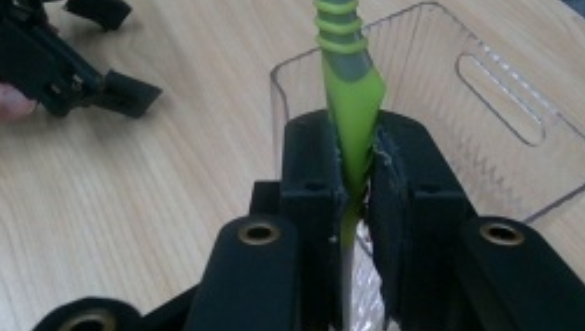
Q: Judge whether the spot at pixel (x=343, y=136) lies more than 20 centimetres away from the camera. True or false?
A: false
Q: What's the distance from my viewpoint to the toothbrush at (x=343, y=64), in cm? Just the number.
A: 9.1
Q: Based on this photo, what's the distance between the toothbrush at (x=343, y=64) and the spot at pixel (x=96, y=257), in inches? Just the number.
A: 9.0
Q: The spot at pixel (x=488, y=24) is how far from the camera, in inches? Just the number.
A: 16.3
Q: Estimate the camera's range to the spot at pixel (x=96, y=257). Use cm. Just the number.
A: 27.8
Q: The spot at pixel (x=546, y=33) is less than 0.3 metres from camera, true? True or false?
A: false
